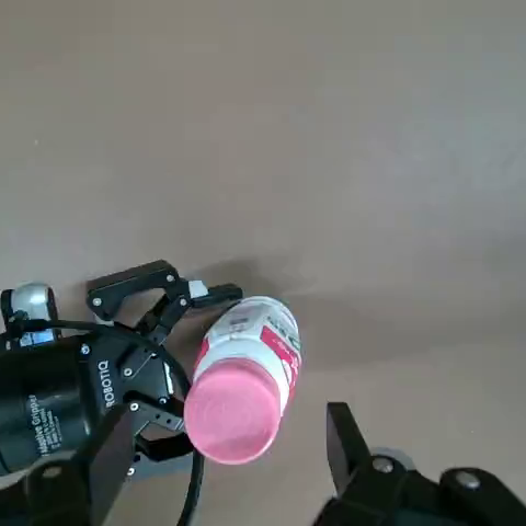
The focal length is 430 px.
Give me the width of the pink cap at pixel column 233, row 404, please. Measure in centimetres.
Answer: About 3.8 cm.
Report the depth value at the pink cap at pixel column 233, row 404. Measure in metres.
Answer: About 0.168 m.
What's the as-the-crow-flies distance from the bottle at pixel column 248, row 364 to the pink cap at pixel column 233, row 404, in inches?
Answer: About 0.7 in.
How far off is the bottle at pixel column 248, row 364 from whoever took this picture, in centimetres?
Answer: About 18.0 cm.
